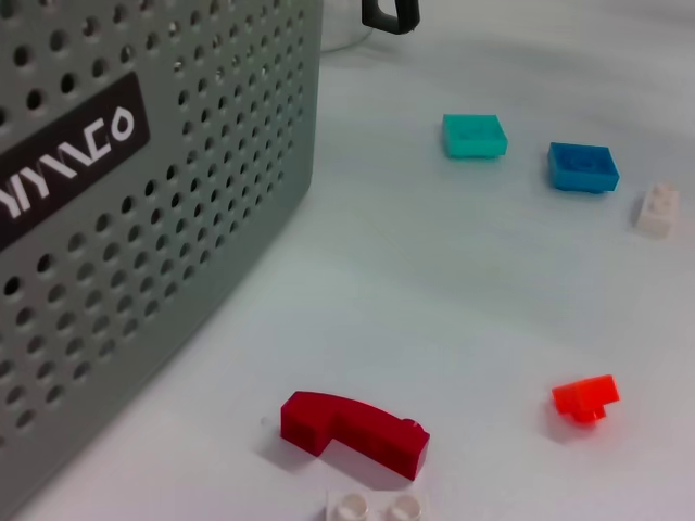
the spot at pixel (26,487) range from camera (inches) = 8
farther target (the spot at pixel (466,466), the spot at pixel (630,312)) = spot at pixel (630,312)
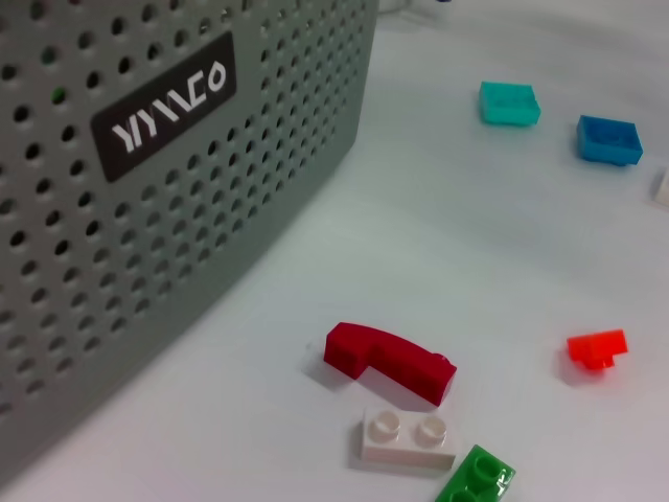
the spot at pixel (170,32) range from camera (inches) = 7
farther target (the spot at pixel (261,451), the spot at pixel (481,61)) = spot at pixel (481,61)
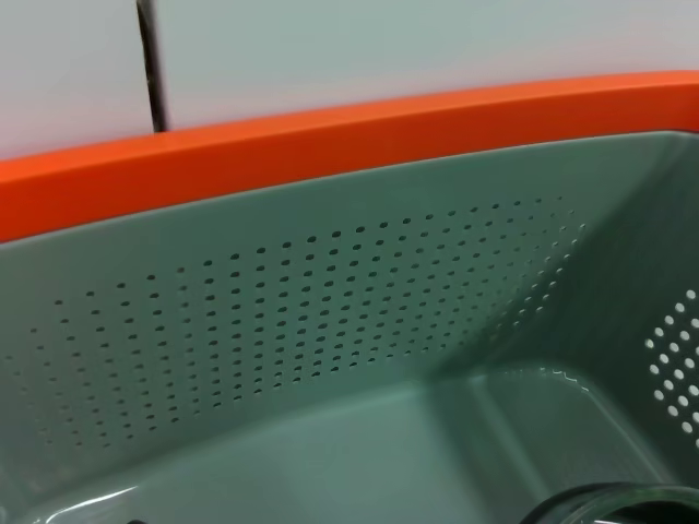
the spot at pixel (212,127) range from camera (inches) = 8
farther target (the spot at pixel (409,329), the spot at pixel (45,149)) = spot at pixel (409,329)
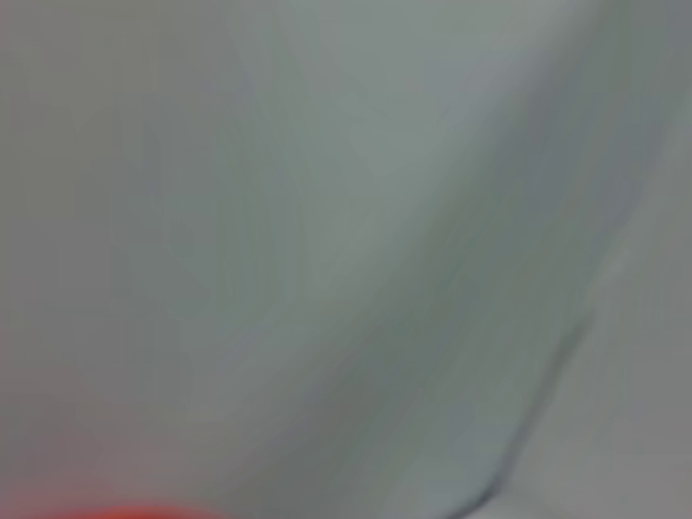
the spot at pixel (308,392) range from camera (inches) = 20
farther target (the spot at pixel (5,246), the spot at pixel (185,406)) = spot at pixel (185,406)
